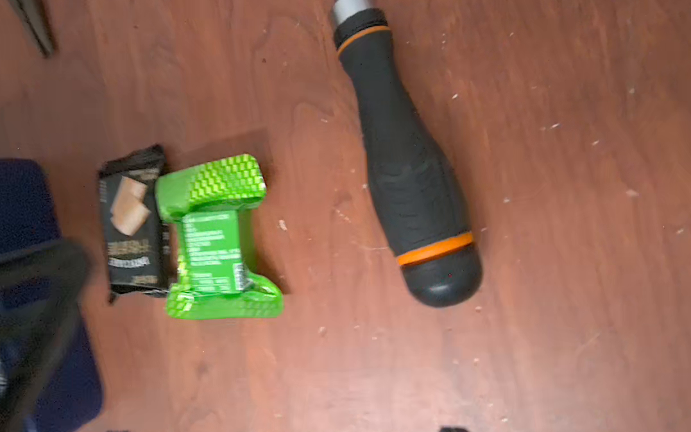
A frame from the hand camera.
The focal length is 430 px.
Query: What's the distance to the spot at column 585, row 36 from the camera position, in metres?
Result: 0.185m.
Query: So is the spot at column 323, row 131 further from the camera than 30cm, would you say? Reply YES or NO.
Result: NO.
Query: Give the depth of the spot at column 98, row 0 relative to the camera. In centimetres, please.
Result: 25.9cm.
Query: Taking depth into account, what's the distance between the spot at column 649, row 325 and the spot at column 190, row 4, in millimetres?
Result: 263mm.
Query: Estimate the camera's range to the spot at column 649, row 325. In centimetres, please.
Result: 18.6cm.
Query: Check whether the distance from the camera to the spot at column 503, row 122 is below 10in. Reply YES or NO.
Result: YES.
